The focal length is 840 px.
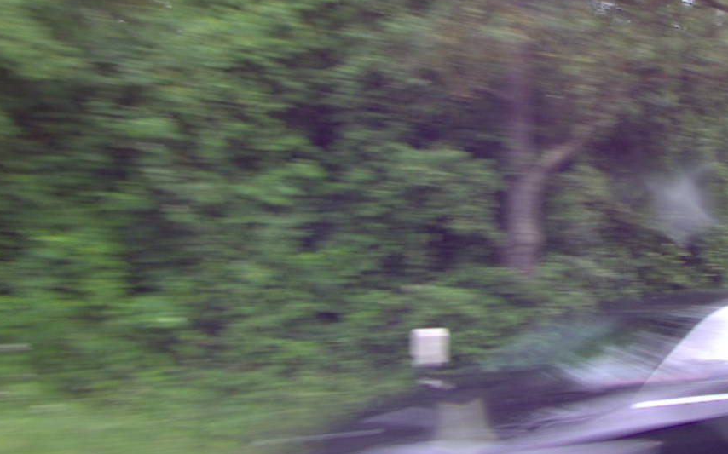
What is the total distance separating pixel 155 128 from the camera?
29.7 feet

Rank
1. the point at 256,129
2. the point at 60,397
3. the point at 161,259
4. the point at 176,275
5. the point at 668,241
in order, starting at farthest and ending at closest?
1. the point at 668,241
2. the point at 256,129
3. the point at 161,259
4. the point at 176,275
5. the point at 60,397

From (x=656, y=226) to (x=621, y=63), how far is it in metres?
3.21

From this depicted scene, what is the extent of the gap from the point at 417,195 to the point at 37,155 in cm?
417

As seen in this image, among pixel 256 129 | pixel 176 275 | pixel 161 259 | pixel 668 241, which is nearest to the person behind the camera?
pixel 176 275

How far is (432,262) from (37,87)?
4746mm

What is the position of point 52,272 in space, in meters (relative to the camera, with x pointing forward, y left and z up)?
(8.60, 2.97, -0.44)

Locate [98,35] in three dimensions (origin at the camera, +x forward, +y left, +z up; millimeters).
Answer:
(9470, 2772, 1951)

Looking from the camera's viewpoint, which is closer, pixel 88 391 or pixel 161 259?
pixel 88 391

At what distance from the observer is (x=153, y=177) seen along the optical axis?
9.85m

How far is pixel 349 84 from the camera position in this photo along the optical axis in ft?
32.6

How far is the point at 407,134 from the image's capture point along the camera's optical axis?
1045 cm

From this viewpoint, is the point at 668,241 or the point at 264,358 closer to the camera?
the point at 264,358

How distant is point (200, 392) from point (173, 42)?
3596mm

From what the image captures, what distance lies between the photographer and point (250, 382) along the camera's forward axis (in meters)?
8.78

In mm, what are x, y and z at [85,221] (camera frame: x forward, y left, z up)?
(9353, 2885, 53)

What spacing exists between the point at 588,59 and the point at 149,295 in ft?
17.1

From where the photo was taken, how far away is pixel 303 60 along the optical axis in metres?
10.5

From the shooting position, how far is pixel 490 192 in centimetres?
1074

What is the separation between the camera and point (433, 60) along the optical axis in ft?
31.1

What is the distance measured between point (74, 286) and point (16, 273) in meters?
0.66

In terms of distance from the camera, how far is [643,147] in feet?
43.6

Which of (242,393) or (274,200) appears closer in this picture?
(242,393)
